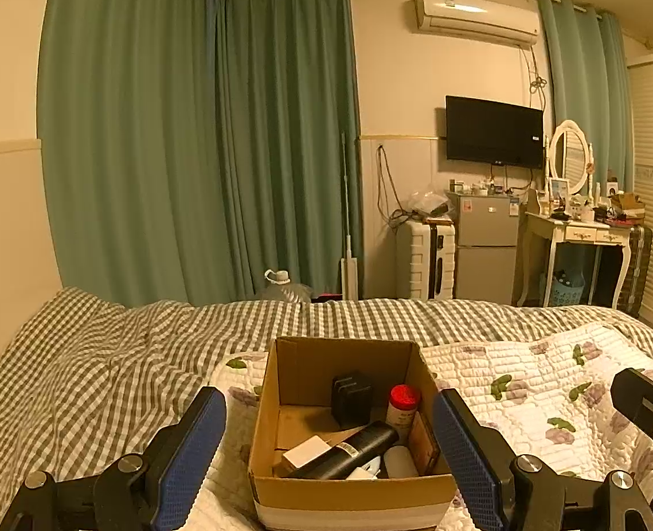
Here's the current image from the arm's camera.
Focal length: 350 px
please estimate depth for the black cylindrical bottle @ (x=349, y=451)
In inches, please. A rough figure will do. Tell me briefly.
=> The camera sees the black cylindrical bottle @ (x=349, y=451) at a depth of 13 in.
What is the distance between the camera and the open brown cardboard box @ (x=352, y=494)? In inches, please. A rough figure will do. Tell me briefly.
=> The range from the camera to the open brown cardboard box @ (x=352, y=494) is 9 in.
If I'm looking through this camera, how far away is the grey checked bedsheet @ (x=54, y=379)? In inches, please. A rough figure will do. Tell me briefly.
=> The grey checked bedsheet @ (x=54, y=379) sits 17 in from the camera.
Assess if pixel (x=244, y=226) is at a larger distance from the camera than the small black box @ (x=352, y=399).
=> Yep.
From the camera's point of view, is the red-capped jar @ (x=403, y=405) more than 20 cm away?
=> Yep.
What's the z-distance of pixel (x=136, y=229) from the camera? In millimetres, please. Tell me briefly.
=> Pixel (x=136, y=229) is at a depth of 1261 mm.
